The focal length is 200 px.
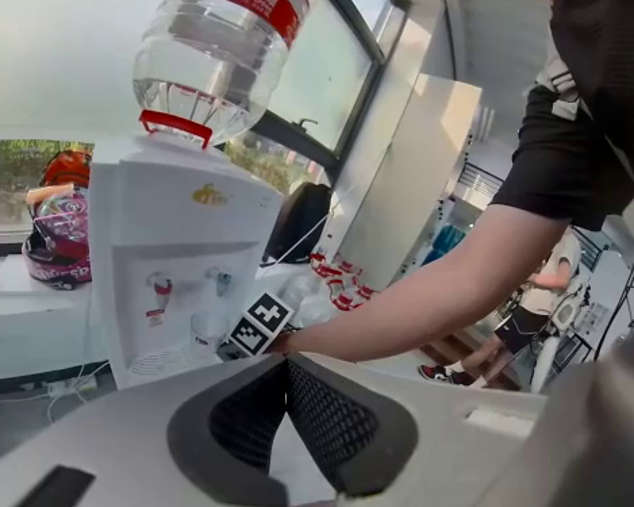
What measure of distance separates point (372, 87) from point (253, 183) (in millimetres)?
1489

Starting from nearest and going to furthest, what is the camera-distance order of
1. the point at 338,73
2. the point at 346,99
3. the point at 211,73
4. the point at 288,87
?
the point at 211,73
the point at 288,87
the point at 338,73
the point at 346,99

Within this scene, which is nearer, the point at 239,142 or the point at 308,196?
the point at 239,142

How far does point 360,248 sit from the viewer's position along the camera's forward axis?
1.369 m

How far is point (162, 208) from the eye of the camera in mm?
197

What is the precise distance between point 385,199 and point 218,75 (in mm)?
1213

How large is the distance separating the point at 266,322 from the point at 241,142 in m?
0.929

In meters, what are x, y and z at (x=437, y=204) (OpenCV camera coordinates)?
(0.725, -0.284, 1.141)

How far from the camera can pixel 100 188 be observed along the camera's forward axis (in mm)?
131

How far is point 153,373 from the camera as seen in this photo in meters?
0.314

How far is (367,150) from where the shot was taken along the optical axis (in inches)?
51.31

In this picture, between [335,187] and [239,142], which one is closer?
[239,142]

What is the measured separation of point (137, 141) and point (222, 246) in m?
0.219

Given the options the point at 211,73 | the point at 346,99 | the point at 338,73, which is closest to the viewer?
the point at 211,73

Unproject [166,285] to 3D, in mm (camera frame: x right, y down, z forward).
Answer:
(-211, 48, 241)

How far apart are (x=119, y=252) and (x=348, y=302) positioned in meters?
0.811

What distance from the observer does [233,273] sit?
0.385m

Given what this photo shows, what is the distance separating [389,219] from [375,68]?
3.566 feet

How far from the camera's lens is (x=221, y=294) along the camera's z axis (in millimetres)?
351

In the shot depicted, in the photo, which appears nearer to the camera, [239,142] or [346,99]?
[239,142]

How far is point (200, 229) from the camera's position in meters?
0.257

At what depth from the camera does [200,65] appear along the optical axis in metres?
0.178

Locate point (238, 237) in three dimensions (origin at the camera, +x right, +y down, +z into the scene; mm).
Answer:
(-132, -28, 327)
